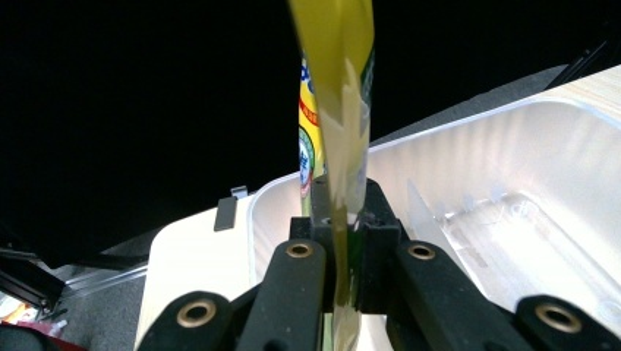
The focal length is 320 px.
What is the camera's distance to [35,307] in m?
1.12

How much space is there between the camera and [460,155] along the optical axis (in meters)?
0.23

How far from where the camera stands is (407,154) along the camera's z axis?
224 millimetres

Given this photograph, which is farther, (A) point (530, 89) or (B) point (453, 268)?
(A) point (530, 89)

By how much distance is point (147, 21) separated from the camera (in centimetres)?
66.5

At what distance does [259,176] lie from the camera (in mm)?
1020

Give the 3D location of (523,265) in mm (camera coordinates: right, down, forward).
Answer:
(159, 67, 235)

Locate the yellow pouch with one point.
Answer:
[333,88]

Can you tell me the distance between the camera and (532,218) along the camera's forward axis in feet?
0.84

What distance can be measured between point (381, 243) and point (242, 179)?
966 mm

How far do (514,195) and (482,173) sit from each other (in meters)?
0.05

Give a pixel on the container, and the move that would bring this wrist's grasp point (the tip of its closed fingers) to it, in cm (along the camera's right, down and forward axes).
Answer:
(513,176), offset (15.6, -0.6, 14.4)

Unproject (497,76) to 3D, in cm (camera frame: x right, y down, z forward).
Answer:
(63.4, -33.5, 107.2)

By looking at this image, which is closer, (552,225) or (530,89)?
(552,225)

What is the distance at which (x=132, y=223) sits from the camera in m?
1.01

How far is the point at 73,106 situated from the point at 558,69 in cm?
147.7

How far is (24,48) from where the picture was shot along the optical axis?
2.135 ft

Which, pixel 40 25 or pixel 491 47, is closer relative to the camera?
pixel 40 25

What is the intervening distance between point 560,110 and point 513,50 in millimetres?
1000
